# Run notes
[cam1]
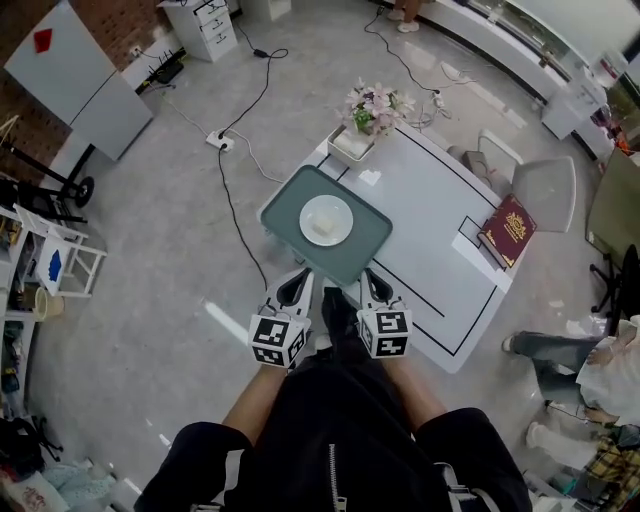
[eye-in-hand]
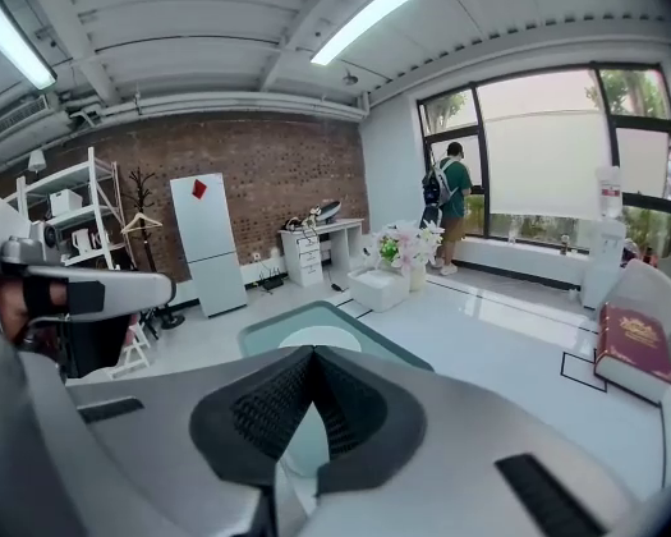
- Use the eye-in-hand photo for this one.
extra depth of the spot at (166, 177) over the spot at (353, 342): 1.3 metres
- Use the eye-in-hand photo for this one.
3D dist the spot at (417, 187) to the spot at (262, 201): 2.3 metres
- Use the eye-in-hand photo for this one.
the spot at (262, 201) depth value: 2.5 metres
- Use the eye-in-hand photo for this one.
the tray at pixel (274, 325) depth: 0.4 metres
